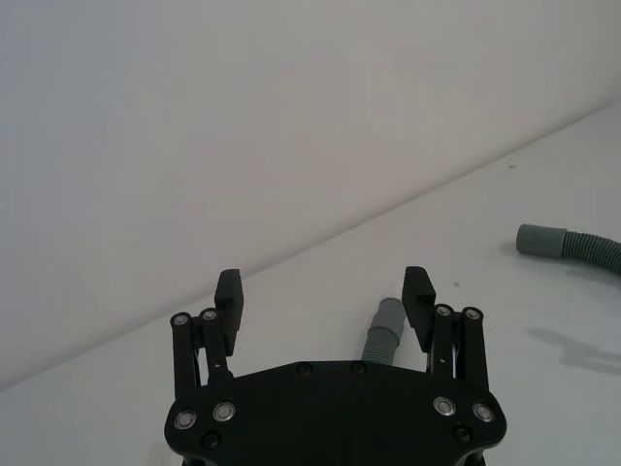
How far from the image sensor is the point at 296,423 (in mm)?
93

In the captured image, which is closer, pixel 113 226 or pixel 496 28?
pixel 113 226

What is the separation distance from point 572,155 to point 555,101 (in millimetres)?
129

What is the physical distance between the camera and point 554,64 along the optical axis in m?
0.56

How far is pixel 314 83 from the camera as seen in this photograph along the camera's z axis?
0.37 meters

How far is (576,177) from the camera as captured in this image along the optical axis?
477 mm

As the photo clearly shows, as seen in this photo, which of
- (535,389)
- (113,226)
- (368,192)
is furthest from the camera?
(368,192)

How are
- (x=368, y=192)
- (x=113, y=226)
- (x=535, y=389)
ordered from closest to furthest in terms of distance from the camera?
(x=535, y=389) → (x=113, y=226) → (x=368, y=192)

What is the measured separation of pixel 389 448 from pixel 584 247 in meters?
0.34

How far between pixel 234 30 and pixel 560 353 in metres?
0.35

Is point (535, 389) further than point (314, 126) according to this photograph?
No

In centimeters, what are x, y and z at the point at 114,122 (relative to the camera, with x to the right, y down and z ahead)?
(-15.5, -8.9, 30.2)

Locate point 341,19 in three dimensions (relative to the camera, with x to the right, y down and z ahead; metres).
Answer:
(0.030, -0.204, 0.360)

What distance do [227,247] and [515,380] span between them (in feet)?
0.92

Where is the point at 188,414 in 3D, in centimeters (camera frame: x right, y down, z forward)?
(-3.1, 4.6, 9.7)

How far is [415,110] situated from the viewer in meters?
0.47

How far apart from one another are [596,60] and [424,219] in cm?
45.2

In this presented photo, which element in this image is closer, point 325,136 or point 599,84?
point 325,136

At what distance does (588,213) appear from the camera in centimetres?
40.5

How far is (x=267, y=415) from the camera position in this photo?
0.10 m

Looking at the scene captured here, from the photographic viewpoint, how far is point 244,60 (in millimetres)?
324

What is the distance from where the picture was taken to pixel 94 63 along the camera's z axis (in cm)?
28.0

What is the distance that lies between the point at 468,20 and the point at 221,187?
36.2cm
